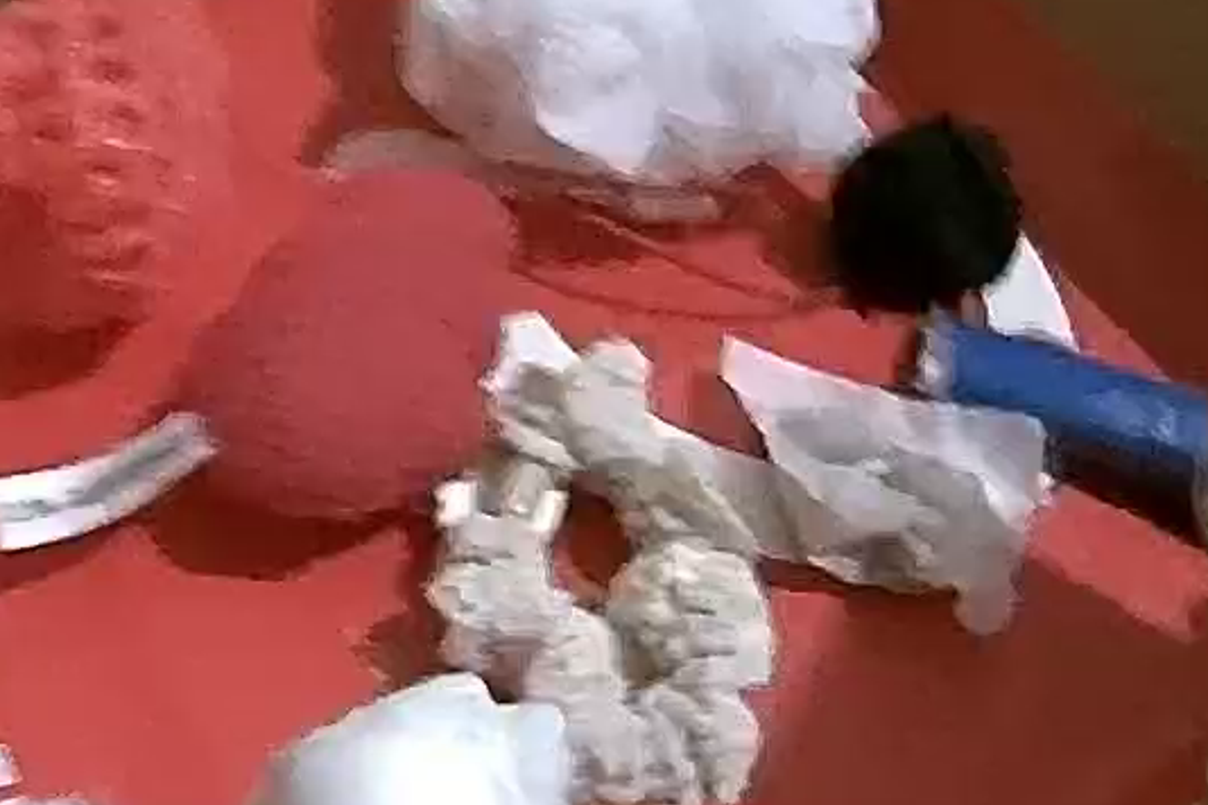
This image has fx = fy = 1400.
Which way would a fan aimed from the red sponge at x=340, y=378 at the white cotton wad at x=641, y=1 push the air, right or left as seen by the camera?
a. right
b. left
a
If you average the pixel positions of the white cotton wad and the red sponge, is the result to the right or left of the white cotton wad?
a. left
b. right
a
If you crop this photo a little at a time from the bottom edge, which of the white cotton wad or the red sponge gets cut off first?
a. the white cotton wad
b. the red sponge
b
